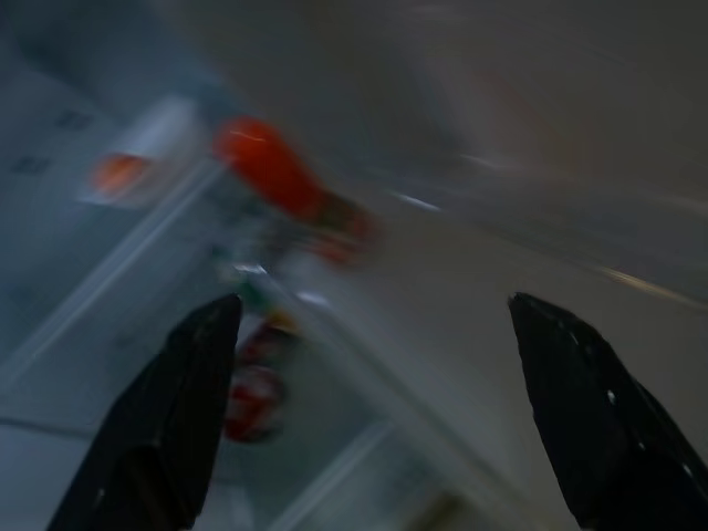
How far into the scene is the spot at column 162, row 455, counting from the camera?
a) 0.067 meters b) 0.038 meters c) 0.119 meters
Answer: a)
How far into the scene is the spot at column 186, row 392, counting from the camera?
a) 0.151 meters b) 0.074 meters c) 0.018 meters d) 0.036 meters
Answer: b)
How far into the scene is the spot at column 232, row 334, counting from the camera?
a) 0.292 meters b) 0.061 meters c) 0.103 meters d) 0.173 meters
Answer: c)
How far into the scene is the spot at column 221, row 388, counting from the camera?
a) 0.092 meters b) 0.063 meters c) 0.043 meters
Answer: a)
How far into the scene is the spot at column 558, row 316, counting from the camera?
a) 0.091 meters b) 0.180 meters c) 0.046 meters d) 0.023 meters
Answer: a)
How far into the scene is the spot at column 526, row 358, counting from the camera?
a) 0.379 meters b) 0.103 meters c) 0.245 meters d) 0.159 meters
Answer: b)
